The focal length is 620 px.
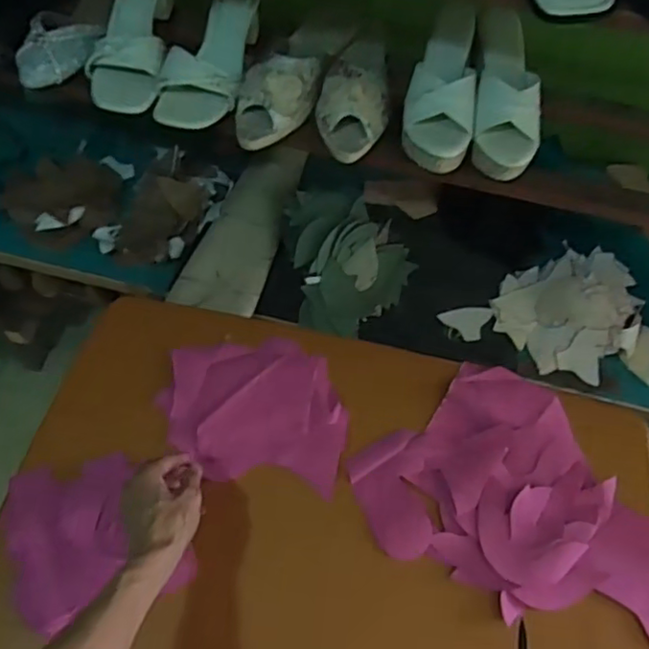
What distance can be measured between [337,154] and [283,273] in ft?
0.750

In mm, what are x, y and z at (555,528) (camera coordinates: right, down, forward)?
(264, 233, 692)

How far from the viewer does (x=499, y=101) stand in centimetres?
74.6

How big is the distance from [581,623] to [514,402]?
0.262 m

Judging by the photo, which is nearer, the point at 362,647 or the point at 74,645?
the point at 74,645

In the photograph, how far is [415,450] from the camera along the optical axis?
746mm

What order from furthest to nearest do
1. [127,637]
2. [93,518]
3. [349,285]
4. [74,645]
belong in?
1. [349,285]
2. [93,518]
3. [127,637]
4. [74,645]

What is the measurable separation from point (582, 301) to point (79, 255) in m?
0.778

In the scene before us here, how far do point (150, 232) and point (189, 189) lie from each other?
0.294ft

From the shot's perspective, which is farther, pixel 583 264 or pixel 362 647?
pixel 583 264

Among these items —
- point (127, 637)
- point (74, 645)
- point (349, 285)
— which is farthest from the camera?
point (349, 285)

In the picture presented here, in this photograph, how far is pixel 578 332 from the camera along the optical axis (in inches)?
36.40

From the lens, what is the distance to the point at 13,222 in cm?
98.3

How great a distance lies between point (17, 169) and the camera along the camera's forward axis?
41.04 inches

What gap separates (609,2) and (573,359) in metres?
0.513

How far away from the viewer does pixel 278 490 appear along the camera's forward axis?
0.715m

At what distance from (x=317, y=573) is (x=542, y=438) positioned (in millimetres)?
318

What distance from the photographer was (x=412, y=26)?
2.921ft

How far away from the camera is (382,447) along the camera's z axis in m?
0.745

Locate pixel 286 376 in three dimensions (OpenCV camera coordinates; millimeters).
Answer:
(-49, 67, 789)

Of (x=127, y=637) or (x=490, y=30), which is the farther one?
(x=490, y=30)

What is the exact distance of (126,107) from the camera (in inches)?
31.07

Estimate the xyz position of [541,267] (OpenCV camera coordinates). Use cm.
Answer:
(34.0, -8.8, 97.9)
